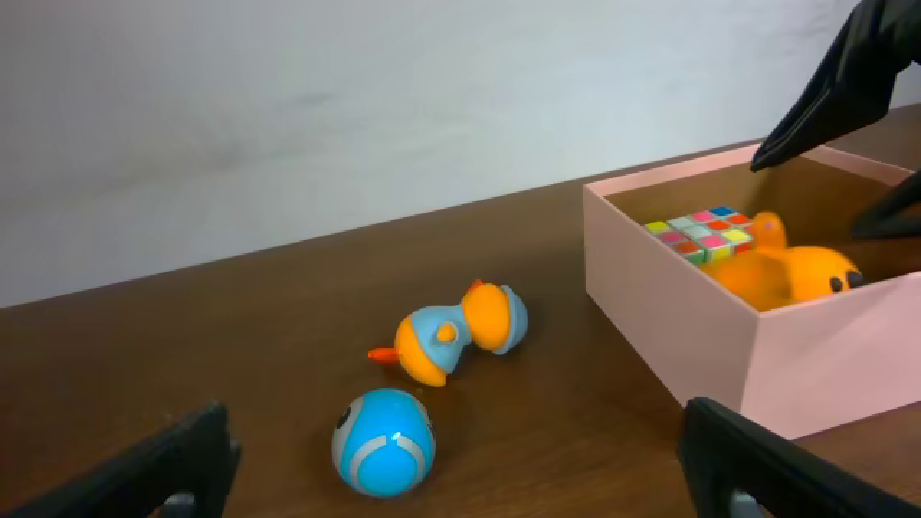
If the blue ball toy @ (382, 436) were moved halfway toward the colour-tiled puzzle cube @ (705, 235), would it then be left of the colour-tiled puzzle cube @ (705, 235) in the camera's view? yes
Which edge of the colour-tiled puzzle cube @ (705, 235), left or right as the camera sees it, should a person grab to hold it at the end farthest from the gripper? right
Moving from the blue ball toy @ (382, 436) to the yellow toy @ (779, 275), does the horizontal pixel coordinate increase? yes
